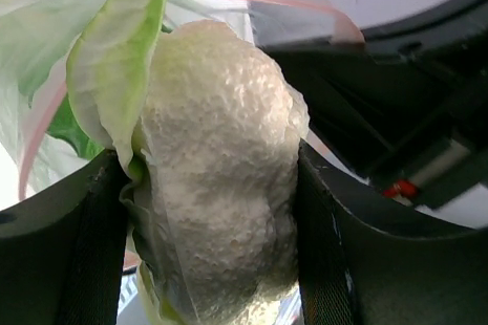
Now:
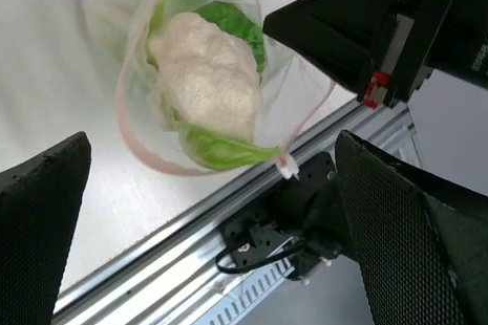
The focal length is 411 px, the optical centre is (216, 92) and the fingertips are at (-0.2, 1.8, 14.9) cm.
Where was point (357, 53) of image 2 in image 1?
[365, 131]
